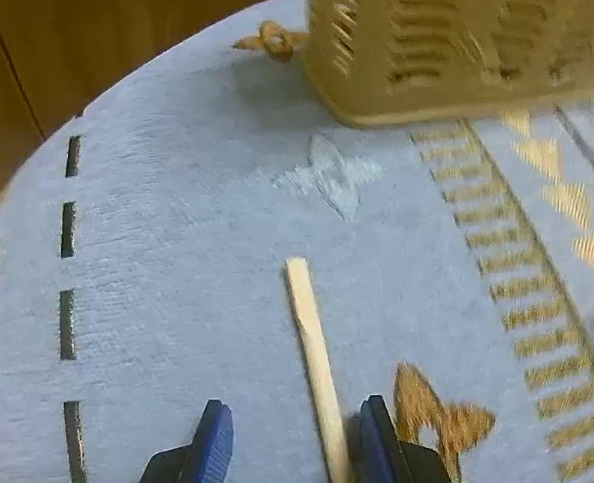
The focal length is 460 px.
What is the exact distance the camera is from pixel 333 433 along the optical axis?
121 millimetres

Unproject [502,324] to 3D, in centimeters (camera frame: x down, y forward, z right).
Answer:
(2.6, 14.1, 6.8)

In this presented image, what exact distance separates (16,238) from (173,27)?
251 mm

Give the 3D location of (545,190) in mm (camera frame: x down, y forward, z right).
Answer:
(-24, 174, 104)

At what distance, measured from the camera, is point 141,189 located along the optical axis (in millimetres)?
173

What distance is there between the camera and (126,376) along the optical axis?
13.2 centimetres

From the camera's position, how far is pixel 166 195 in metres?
0.17

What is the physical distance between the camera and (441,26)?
15.5 centimetres

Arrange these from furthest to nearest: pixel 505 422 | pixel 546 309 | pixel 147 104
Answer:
pixel 147 104 > pixel 546 309 > pixel 505 422

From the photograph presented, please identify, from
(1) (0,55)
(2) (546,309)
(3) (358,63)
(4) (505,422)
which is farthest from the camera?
(1) (0,55)

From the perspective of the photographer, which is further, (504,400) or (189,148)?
(189,148)

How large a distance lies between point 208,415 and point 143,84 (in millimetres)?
169

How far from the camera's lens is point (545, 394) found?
0.13 metres

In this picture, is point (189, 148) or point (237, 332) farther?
point (189, 148)

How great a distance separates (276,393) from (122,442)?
0.161 feet

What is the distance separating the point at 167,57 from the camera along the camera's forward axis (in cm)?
22.5

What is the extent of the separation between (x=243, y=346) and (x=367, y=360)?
0.04 meters

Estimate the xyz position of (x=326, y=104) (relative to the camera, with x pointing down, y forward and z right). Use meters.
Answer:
(-0.061, 0.198, 0.013)

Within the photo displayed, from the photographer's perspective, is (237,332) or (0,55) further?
(0,55)

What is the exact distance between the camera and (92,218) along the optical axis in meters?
0.17

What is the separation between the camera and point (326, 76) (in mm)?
191

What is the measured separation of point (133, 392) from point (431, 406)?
0.09 meters

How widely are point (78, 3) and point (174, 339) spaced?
29.6cm
